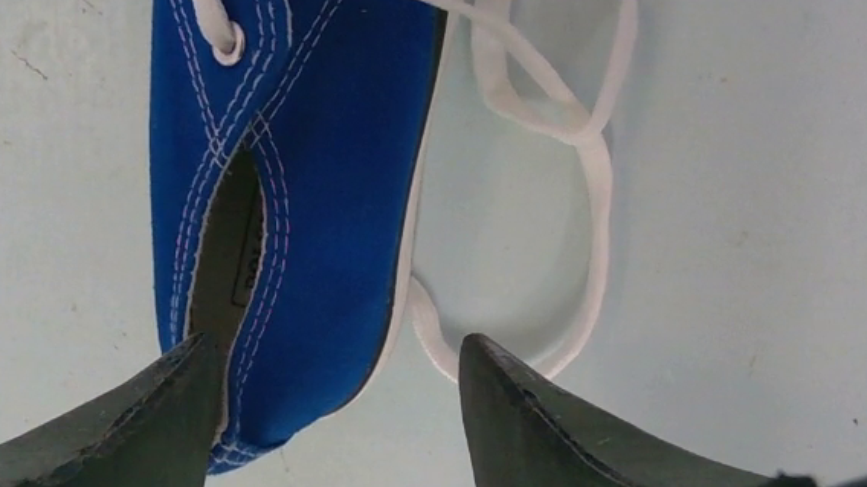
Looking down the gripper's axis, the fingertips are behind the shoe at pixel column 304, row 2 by 0.06 meters.
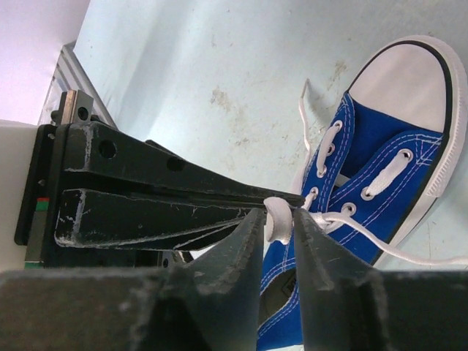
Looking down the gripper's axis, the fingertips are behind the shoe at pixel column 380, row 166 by 0.05 meters.
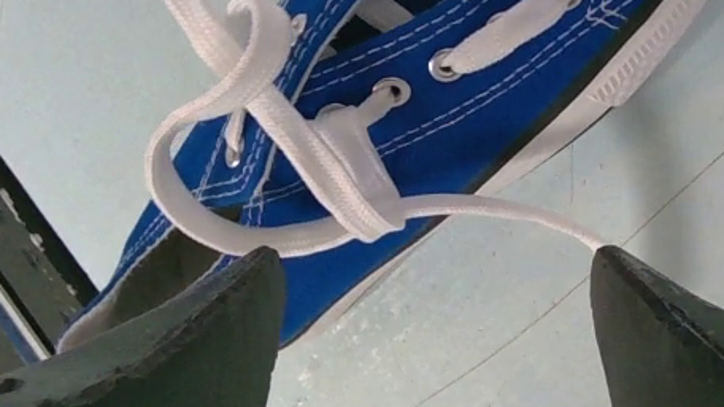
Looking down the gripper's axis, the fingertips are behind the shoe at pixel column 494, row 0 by 0.05 meters.
